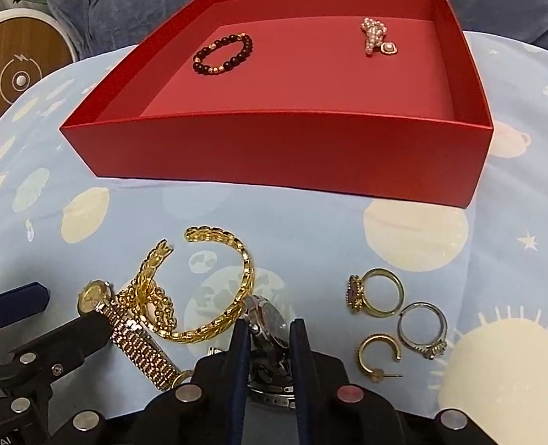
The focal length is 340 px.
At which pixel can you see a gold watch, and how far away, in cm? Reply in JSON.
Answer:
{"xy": [98, 296], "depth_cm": 15.7}

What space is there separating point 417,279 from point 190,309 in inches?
3.95

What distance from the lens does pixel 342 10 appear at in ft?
0.941

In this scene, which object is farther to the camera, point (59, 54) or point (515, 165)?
point (59, 54)

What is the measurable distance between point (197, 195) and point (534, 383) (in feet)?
0.618

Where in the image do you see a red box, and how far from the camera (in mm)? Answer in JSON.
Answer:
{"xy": [279, 141], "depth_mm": 147}

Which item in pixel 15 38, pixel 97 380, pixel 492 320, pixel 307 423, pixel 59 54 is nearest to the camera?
pixel 307 423

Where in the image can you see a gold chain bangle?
(212, 290)

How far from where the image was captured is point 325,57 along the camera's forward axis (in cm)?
24.8

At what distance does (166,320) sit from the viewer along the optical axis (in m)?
0.145

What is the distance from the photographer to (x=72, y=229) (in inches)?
7.80

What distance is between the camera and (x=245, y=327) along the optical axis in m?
0.108

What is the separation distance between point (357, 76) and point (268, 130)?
0.122 metres

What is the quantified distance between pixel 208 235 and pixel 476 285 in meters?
0.128

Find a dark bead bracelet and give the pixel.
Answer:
[223, 54]

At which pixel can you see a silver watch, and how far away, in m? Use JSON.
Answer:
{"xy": [268, 323], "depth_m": 0.126}

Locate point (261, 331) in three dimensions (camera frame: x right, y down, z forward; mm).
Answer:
(-4, 40, 119)

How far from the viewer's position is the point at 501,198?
5.59 inches

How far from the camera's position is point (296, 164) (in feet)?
0.512

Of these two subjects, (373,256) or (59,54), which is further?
(59,54)

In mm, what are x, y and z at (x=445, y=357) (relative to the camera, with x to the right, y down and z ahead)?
(66, 51, 110)

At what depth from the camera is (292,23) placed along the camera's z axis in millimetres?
301

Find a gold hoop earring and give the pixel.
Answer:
[379,353]
